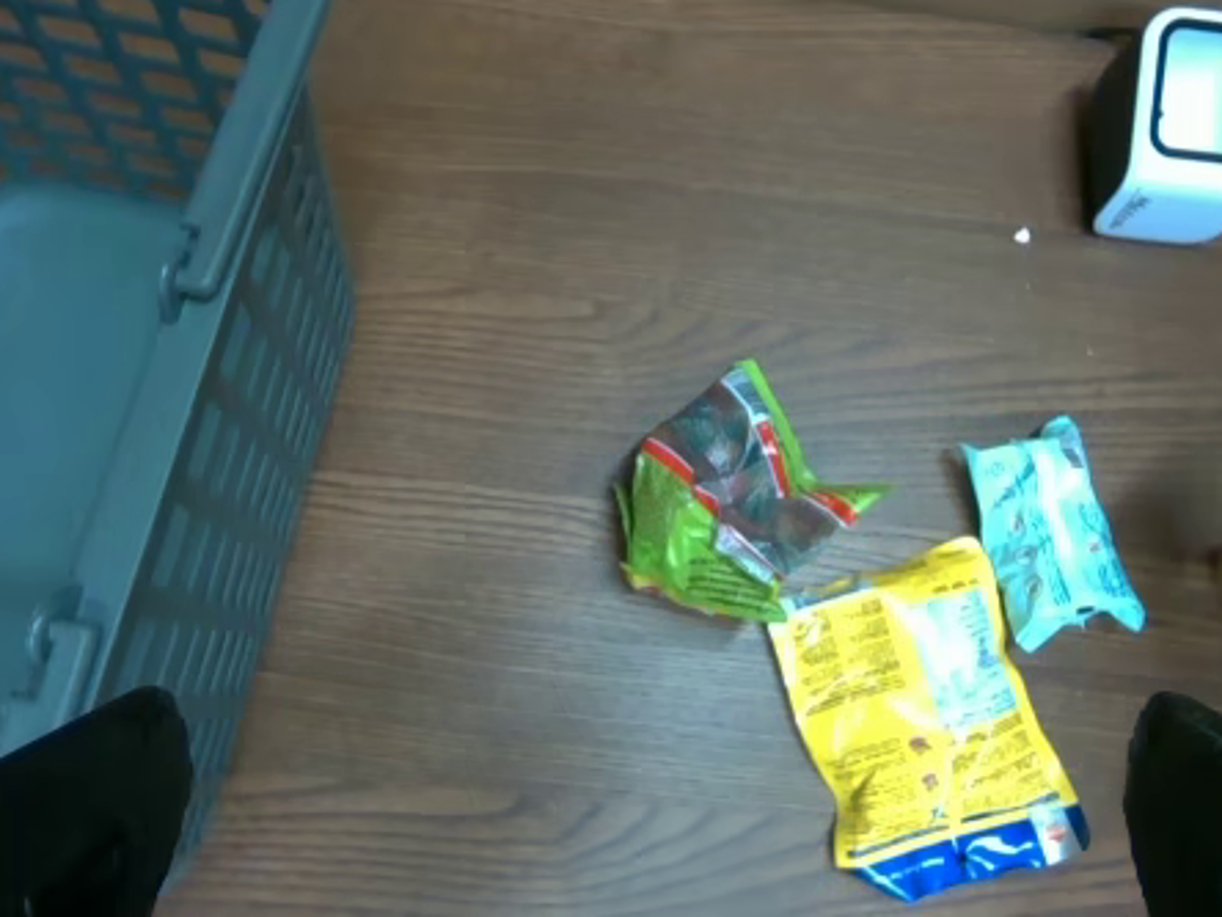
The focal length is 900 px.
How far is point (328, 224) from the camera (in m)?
0.397
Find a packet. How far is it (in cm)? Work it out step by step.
Position in the image: (931, 753)
Edge pixels: (818, 768), (1025, 695)
Span in the image = √((1025 − 818)² + (768 − 695)²) = 219 px
Real span ≈ 12.5 cm
Distance from the camera = focal length × real span ÷ span in the image = 900 × 12.5 ÷ 219 = 51.4 cm
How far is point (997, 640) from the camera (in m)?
0.503
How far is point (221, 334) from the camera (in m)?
0.256
